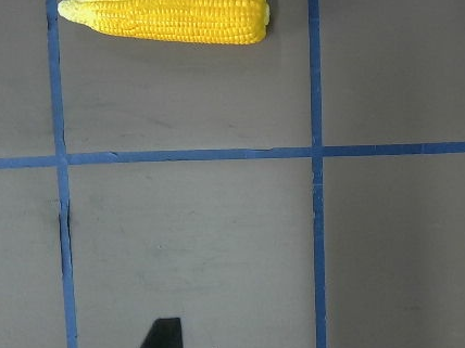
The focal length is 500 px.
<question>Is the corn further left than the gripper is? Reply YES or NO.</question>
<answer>YES.</answer>
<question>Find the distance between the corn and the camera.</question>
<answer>I'd say 41.6 centimetres.</answer>
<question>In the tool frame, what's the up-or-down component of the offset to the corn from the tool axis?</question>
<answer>14.1 centimetres up in the wrist view.</answer>
